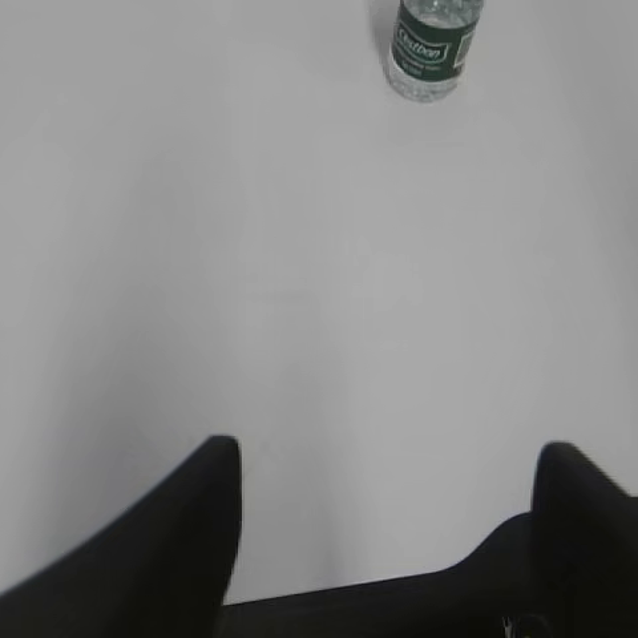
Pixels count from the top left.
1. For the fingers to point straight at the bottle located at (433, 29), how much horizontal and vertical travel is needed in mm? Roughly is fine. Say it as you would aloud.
thirty millimetres right and eighty-two millimetres up
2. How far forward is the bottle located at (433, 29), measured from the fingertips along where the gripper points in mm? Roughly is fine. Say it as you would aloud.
three hundred seventy-eight millimetres
